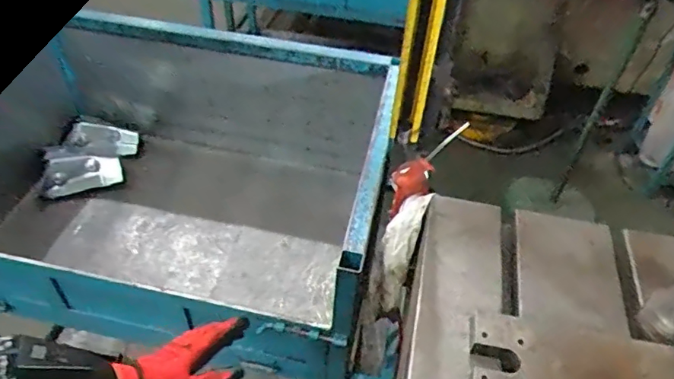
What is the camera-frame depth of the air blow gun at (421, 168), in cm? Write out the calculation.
Edge pixels: (468, 122), (390, 218)
Physical size across the line of sight ~ 20.5 cm
Size in pixels = sqrt((468 - 390)**2 + (218 - 122)**2) = 124 px
Focal length ~ 510 px
Distance = focal length * physical size / size in pixels = 510 * 20.5 / 124 = 84.3 cm
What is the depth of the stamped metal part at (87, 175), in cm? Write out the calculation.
Edge pixels: (40, 187), (122, 168)
Physical size across the line of sight ~ 23.0 cm
Size in pixels = sqrt((122 - 40)**2 + (187 - 168)**2) = 84 px
Distance = focal length * physical size / size in pixels = 510 * 23.0 / 84 = 139.6 cm
